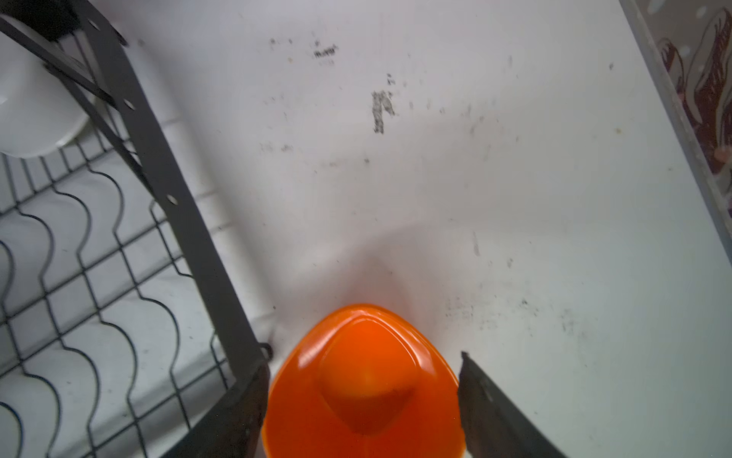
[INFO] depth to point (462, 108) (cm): 27.0
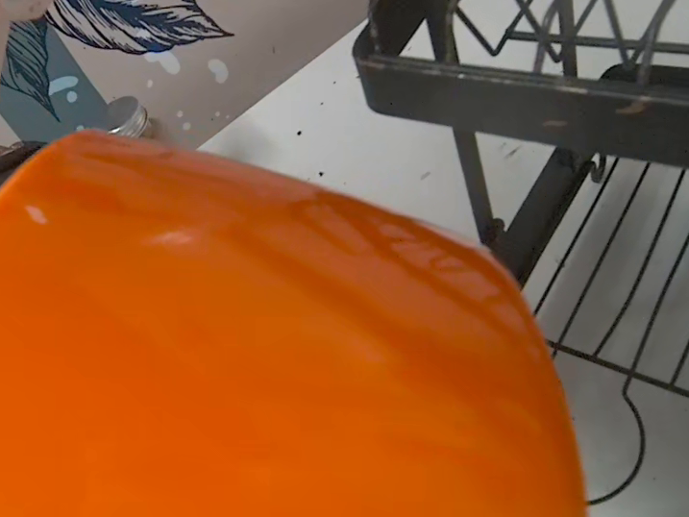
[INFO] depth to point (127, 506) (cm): 6.2
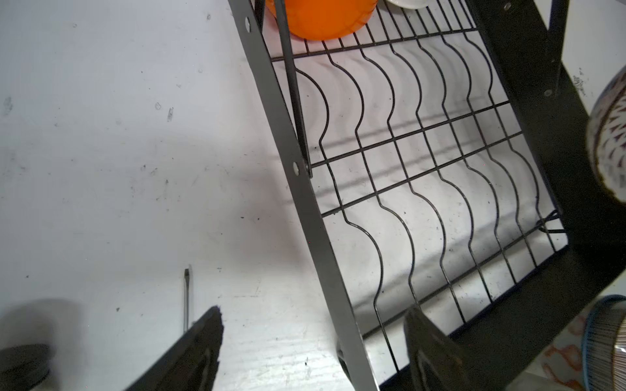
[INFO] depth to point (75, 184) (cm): 15.3
